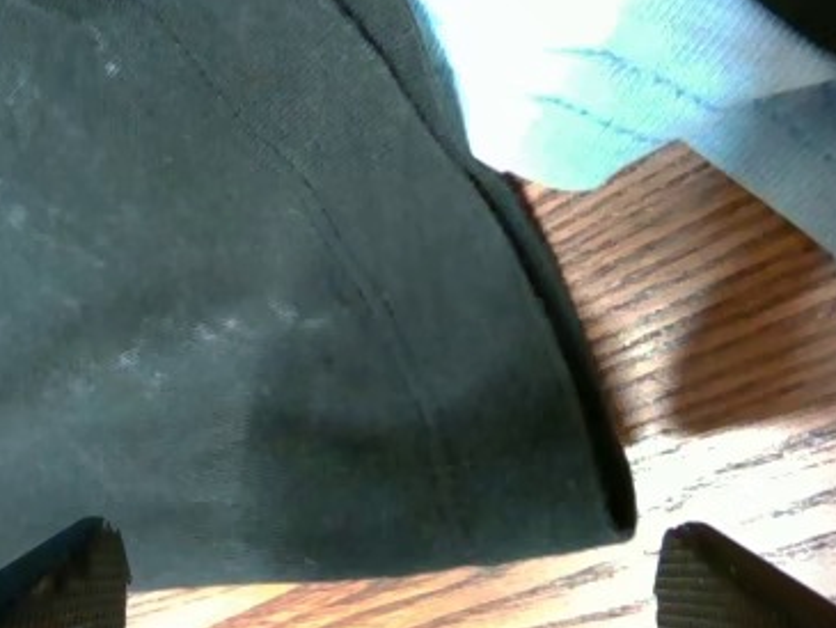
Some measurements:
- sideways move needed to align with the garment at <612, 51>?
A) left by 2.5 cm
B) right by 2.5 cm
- B
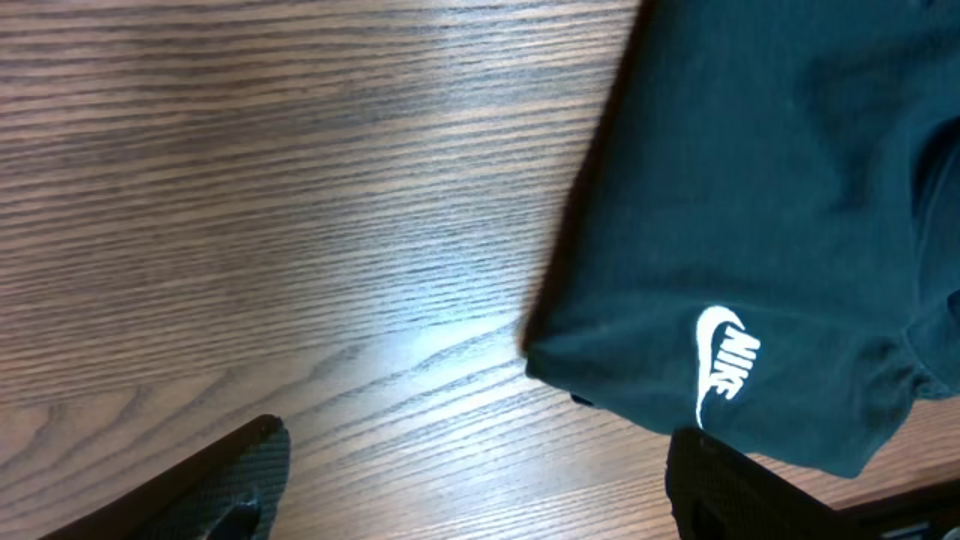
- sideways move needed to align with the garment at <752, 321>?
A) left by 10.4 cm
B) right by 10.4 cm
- B
